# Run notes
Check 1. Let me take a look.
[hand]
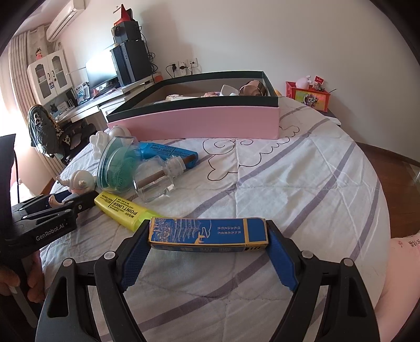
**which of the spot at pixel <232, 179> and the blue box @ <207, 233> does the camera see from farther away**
The spot at pixel <232, 179>, it's more distant.

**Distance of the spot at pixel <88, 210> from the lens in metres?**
Estimated at 0.156 metres.

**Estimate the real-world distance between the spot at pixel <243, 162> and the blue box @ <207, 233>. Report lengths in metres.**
About 0.100 metres, straight-line.

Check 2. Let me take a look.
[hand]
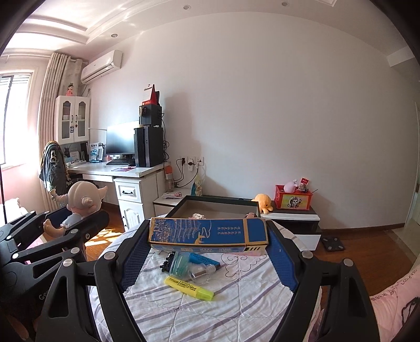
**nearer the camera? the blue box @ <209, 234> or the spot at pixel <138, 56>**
Closer: the blue box @ <209, 234>

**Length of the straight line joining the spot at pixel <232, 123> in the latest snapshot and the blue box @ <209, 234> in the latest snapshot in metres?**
About 1.503 metres apart.

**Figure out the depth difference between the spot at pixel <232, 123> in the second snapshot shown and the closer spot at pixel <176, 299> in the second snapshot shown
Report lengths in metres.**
The spot at pixel <232, 123> in the second snapshot shown is farther by 1.223 metres.

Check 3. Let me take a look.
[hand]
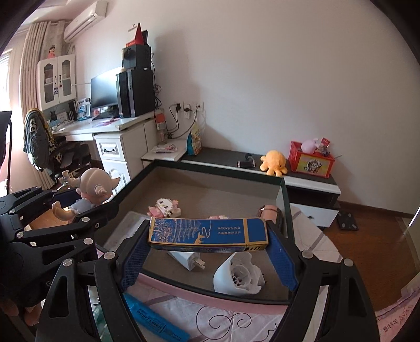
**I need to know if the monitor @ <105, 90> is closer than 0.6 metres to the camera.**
no

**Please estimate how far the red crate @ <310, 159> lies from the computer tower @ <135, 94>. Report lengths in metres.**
It's about 1.330 metres.

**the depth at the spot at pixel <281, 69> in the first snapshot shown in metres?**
Around 0.975 metres.

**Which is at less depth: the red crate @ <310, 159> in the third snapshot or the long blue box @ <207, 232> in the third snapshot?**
The long blue box, it seems.

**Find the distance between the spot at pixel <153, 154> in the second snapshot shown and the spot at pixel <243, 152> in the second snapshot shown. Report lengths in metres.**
Around 0.845 metres.

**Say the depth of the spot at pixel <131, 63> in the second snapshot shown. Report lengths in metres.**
1.545 metres, roughly.

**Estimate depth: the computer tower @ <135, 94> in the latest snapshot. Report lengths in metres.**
About 0.962 metres.

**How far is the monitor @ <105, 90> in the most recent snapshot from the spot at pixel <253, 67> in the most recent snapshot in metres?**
1.345 metres or so.

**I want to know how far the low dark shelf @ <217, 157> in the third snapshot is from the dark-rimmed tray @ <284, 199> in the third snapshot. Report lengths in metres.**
Just about 0.967 metres.

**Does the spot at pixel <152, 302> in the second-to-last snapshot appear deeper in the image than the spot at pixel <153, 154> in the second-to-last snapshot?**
no

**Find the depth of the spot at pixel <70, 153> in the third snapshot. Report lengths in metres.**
1.165 metres from the camera.

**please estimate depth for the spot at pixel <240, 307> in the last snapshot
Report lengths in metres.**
The spot at pixel <240, 307> in the last snapshot sits about 0.132 metres away.

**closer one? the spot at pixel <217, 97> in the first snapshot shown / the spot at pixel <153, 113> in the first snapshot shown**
The spot at pixel <217, 97> in the first snapshot shown.

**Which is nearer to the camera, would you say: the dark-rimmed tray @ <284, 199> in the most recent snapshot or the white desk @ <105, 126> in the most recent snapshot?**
I'd say the dark-rimmed tray.

